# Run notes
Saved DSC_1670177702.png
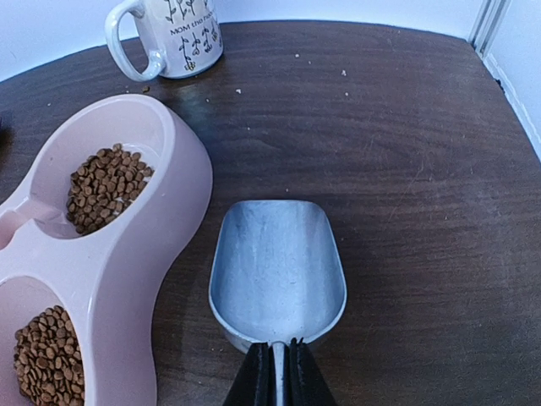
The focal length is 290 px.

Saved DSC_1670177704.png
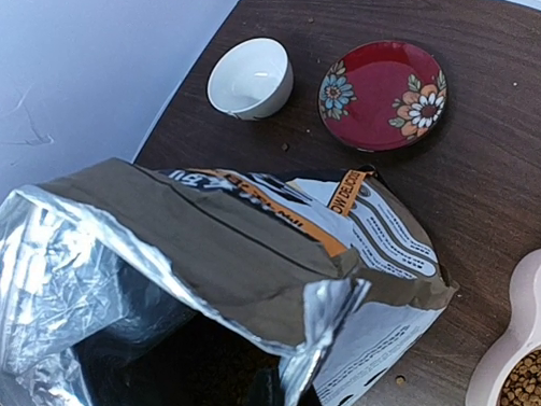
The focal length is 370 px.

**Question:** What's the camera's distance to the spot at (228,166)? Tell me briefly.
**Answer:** About 19.5 in from the camera.

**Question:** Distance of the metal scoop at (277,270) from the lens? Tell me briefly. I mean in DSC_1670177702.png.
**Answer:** It's roughly 5.1 in from the lens.

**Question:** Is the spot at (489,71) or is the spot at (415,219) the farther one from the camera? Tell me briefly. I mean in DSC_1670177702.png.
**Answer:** The spot at (489,71) sits farther back.

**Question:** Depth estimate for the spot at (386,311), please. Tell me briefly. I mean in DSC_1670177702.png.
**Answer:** Depth: 6.6 in.

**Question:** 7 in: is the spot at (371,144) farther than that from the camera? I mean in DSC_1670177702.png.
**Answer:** yes

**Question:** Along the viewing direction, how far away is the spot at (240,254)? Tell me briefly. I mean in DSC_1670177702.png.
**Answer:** It's roughly 5.3 in from the lens.

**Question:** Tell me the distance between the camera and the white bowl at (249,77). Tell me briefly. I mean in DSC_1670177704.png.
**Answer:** About 19.2 in from the camera.

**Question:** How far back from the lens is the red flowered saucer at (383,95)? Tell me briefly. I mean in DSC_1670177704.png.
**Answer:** The red flowered saucer at (383,95) sits about 16.2 in away.

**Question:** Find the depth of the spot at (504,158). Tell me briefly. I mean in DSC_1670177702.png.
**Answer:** 8.7 in or so.

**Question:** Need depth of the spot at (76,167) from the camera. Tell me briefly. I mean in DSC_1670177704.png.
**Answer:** Roughly 22.6 in.

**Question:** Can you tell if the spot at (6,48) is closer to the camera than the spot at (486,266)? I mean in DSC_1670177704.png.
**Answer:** no

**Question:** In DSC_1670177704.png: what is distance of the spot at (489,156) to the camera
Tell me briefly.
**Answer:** It's 13.5 in away.

